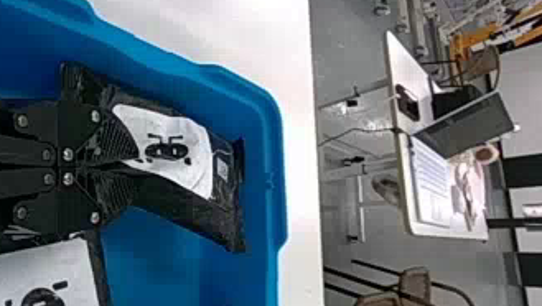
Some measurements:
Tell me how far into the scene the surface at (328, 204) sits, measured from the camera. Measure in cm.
About 205.4 cm from the camera.
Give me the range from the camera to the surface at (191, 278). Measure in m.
0.281 m from the camera.
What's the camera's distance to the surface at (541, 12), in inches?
It's 199.1 in away.
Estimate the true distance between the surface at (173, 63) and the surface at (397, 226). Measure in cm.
Looks like 296.0 cm.
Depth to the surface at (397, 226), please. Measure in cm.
It's 290.6 cm away.
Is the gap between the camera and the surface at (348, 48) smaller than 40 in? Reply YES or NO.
NO
